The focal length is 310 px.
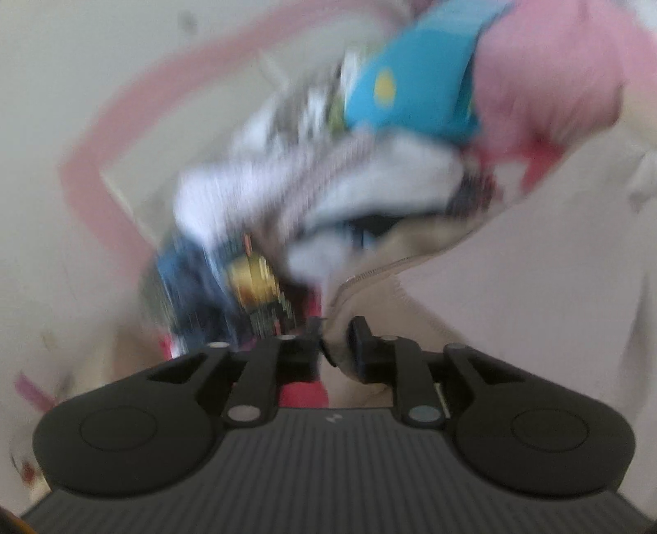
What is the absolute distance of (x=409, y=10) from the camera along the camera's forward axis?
1.330m

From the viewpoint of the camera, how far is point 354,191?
1.311 feet

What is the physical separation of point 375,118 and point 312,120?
289mm

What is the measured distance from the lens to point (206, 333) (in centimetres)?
43.5

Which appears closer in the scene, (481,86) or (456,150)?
(481,86)

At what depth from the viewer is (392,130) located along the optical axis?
0.499 m

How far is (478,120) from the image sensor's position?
16.72 inches

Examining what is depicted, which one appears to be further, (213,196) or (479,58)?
(213,196)

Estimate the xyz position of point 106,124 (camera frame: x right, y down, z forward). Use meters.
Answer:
(-0.722, -0.415, 0.701)

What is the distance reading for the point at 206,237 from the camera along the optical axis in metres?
0.459

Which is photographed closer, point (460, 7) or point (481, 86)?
point (460, 7)

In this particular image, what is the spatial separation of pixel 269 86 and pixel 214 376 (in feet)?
3.564

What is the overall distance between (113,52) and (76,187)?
48.7cm

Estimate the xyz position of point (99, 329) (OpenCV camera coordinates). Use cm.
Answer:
(-75.9, 23.7, 75.4)

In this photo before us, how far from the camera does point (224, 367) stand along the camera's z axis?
80 millimetres

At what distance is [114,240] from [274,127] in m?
0.598

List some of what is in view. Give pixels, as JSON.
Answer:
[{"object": "beige jacket", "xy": [340, 341]}]

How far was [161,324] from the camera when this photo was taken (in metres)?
0.567
